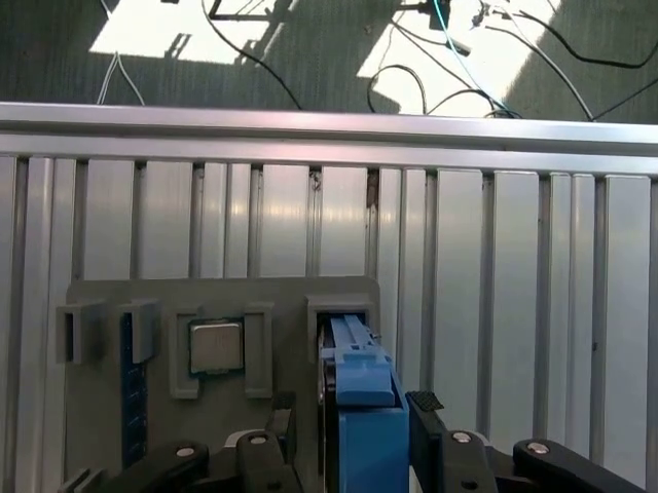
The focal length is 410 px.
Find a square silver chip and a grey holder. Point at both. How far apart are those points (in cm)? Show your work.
Square silver chip: at (216, 346), depth ~ 25.8 cm
Grey holder: at (103, 297), depth ~ 26.6 cm
Offset across the image ~ 8.3 cm
Depth offset = 26.6 - 25.8 = 0.8 cm
Distance = sqrt(offset across the image**2 + depth offset**2) = sqrt(8.3**2 + 0.8**2) = 8.3 cm
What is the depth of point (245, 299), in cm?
26.7
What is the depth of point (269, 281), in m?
0.27
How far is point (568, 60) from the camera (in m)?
1.15
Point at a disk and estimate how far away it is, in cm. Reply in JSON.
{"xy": [361, 405], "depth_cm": 12.4}
